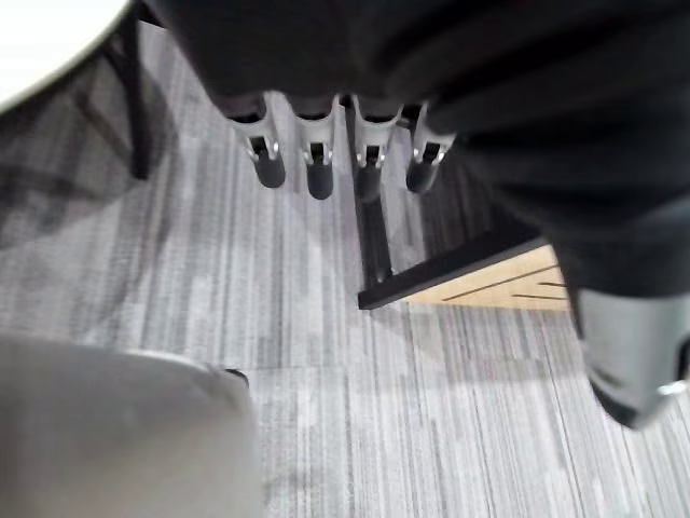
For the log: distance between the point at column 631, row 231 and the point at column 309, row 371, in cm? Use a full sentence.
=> The distance separating the point at column 631, row 231 and the point at column 309, row 371 is roughly 53.3 centimetres.
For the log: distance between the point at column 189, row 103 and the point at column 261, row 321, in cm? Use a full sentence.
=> The distance separating the point at column 189, row 103 and the point at column 261, row 321 is roughly 41.2 centimetres.
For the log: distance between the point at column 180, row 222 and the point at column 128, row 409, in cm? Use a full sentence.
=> The distance separating the point at column 180, row 222 and the point at column 128, row 409 is roughly 42.5 centimetres.
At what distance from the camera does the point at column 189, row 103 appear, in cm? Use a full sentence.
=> The z-distance from the camera to the point at column 189, row 103 is 58.5 centimetres.
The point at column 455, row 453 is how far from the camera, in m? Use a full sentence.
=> Along the camera's viewing axis, the point at column 455, row 453 is 0.641 metres out.
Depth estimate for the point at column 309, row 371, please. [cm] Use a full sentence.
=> Measured from the camera, the point at column 309, row 371 is 54.4 centimetres away.
